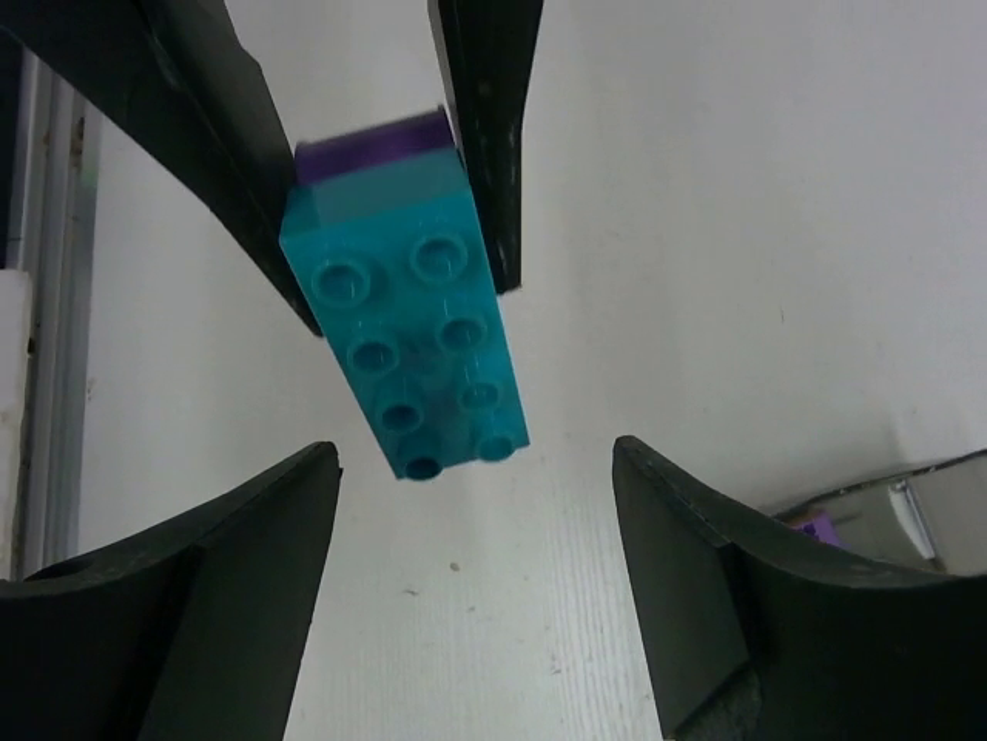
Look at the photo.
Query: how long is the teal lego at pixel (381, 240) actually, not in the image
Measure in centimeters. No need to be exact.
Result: 6 centimeters
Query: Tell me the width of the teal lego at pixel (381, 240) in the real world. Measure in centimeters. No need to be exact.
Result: 3 centimeters
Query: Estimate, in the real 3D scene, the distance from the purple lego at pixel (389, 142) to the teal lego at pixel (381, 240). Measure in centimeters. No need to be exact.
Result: 3 centimeters
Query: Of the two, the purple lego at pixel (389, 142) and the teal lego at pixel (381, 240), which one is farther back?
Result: The purple lego
